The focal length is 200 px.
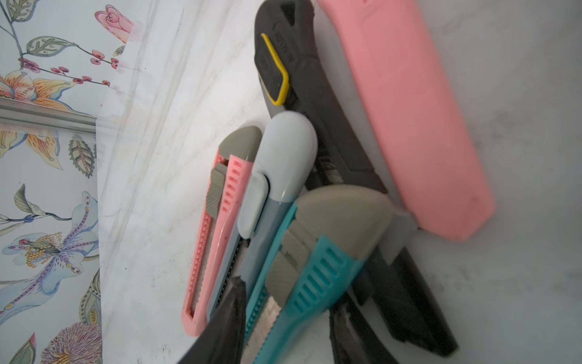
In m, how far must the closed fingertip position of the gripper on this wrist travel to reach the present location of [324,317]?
0.023

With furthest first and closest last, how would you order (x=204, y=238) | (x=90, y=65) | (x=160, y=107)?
(x=90, y=65), (x=160, y=107), (x=204, y=238)

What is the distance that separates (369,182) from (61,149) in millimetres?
665

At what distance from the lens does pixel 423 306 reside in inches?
2.72

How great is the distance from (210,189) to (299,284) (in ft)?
0.292

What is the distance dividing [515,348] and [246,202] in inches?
4.01

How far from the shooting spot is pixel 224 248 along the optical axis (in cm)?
13.9

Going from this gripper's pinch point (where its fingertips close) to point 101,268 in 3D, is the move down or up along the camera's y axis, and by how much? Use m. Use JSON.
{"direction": "down", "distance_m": 0.104}

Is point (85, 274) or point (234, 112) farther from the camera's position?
point (85, 274)

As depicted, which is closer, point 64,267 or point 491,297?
point 491,297

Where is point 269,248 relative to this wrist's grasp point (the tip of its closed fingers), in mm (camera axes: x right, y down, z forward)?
(-8, -21, -4)

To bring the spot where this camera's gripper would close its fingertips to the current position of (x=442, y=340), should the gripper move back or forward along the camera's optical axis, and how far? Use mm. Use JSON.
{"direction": "back", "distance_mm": 28}

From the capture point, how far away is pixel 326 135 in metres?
0.085

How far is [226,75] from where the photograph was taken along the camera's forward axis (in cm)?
15.9

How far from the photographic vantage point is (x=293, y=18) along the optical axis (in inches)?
3.70

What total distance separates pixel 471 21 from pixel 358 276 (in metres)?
0.094

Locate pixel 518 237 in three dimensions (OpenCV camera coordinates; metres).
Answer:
(0.070, 0.017, 0.062)

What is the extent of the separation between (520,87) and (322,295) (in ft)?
0.289

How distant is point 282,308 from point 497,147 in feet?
0.305

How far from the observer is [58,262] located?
1.304 ft

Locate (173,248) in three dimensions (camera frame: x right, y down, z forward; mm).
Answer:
(-113, 66, 201)

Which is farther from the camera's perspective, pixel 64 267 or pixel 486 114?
pixel 64 267

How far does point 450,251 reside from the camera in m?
0.072

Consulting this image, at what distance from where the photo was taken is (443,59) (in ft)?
0.245

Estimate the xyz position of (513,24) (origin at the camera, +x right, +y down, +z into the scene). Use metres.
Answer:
(0.071, -0.045, 0.064)

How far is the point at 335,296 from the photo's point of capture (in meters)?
0.073

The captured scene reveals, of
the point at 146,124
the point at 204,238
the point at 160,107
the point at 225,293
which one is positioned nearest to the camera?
the point at 225,293
